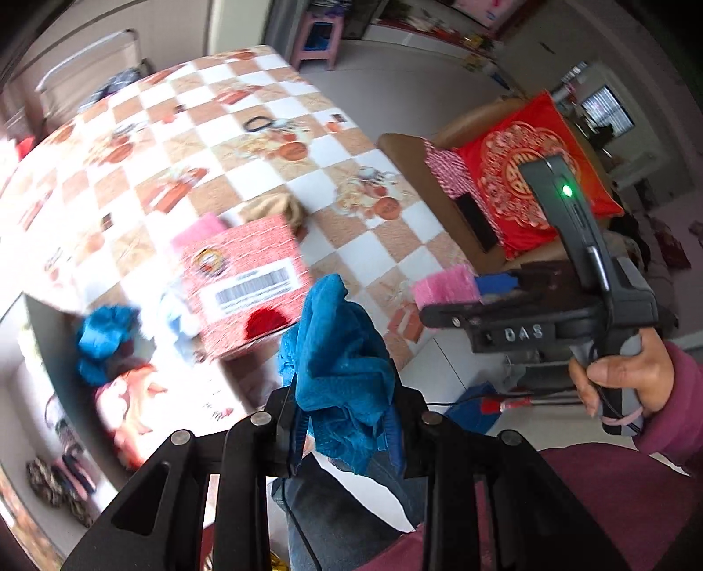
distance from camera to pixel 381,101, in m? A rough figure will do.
1.35 m

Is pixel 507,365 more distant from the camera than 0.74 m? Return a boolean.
True

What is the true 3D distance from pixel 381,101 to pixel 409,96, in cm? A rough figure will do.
32 cm

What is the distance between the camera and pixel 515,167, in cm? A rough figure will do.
58 cm

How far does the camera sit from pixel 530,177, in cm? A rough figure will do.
11 cm

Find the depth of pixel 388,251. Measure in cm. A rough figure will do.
39 cm

